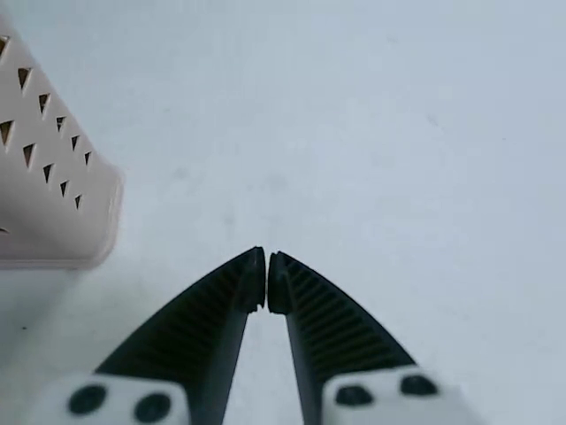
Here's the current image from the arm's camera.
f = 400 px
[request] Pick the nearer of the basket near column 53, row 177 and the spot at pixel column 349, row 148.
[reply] basket near column 53, row 177
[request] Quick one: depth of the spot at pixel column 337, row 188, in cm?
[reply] 26.9
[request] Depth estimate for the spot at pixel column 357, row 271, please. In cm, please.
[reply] 24.6
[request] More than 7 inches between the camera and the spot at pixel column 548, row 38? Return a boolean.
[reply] true
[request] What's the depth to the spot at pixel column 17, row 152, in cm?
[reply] 15.6
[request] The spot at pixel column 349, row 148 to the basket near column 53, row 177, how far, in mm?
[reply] 182
